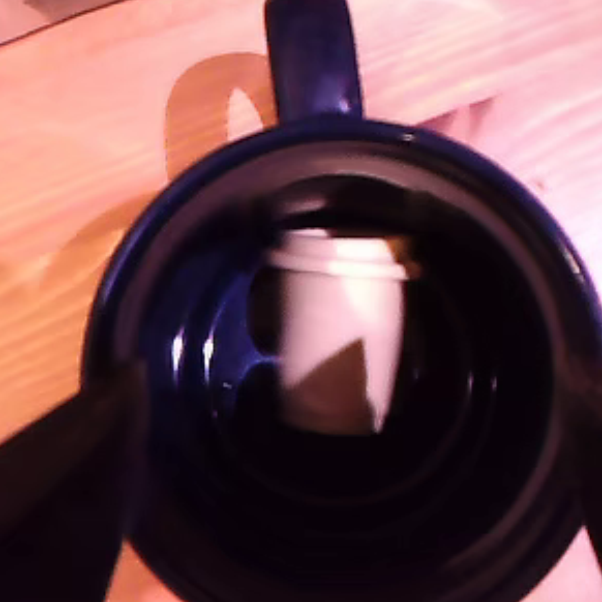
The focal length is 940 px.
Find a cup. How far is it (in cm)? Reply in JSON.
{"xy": [313, 56], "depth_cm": 16.2}
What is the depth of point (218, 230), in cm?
17.0
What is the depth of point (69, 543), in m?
0.104
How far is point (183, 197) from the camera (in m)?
0.149
